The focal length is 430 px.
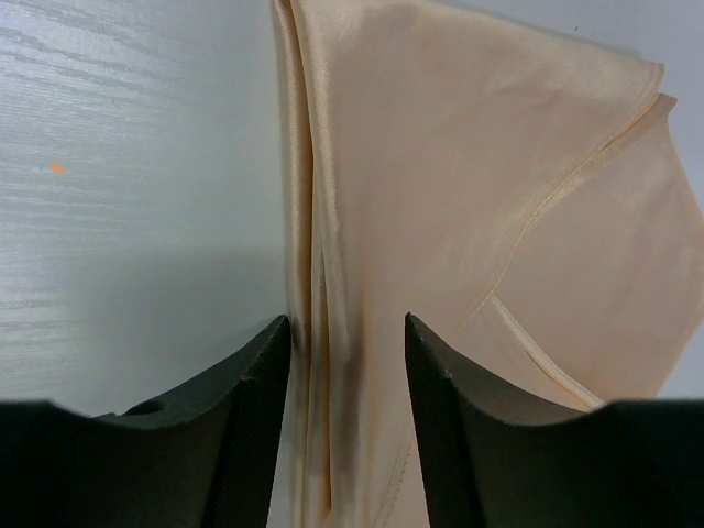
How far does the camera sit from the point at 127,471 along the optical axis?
0.161 feet

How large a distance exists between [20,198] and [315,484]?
13.8 centimetres

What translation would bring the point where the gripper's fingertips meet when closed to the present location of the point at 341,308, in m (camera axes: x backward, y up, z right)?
(-0.007, 0.005, -0.001)

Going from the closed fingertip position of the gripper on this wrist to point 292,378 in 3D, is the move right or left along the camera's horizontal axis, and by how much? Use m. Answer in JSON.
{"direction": "left", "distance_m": 0.019}

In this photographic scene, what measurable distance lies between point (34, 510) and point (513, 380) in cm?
21.6

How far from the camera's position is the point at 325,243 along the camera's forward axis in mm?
148

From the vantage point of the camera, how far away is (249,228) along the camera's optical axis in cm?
14.0

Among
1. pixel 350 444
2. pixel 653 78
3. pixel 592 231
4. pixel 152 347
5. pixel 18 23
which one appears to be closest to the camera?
pixel 18 23

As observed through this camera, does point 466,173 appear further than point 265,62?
Yes

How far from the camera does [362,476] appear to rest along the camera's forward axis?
177 mm

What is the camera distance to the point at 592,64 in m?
0.188

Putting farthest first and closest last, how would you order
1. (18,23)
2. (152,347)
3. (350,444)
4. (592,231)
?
1. (592,231)
2. (350,444)
3. (152,347)
4. (18,23)

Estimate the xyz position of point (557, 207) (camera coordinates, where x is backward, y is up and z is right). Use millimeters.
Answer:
(-212, 29, 103)

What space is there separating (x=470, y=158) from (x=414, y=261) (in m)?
0.049

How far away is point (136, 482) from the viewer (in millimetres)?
51

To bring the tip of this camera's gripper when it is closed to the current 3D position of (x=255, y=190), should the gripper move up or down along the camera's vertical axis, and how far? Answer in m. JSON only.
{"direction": "up", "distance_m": 0.045}

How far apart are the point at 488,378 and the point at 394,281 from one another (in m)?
0.081

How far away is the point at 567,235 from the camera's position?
0.221 m

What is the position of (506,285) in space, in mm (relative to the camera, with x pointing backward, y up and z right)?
(-204, -10, 75)

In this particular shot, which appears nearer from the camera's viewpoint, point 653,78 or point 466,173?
point 466,173

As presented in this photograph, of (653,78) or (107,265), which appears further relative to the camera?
(653,78)

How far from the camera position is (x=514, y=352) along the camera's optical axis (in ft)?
0.709

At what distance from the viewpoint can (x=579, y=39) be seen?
0.667 ft

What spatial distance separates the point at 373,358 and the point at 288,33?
11.9 cm

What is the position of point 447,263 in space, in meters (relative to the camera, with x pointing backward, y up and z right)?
(-0.183, 0.001, 0.041)

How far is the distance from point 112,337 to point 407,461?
134 mm

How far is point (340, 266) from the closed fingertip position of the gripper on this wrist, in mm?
21
